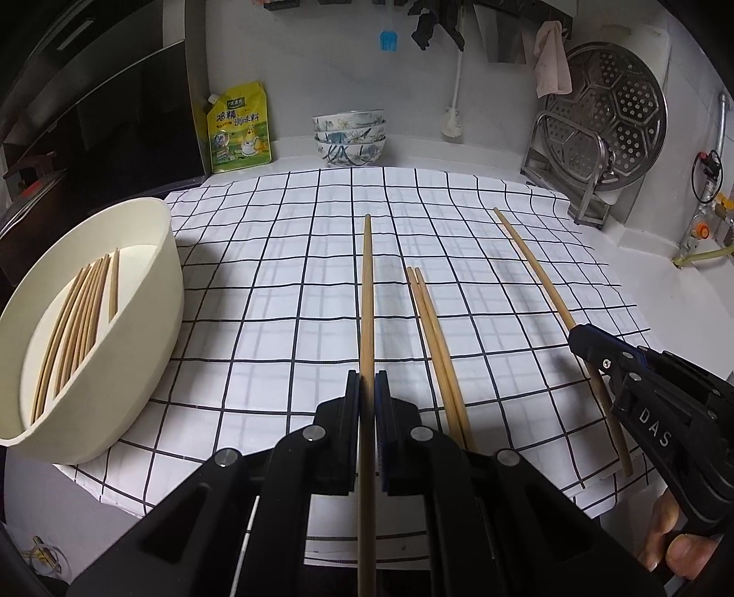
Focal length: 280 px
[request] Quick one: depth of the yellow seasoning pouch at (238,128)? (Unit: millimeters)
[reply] 412 mm
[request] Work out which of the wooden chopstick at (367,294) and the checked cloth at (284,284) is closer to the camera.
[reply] the wooden chopstick
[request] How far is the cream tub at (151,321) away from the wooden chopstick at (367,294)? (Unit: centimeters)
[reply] 14.0 cm
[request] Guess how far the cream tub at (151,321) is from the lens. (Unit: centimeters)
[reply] 14.0 cm
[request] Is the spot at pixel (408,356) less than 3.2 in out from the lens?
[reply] no
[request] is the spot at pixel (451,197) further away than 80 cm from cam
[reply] no
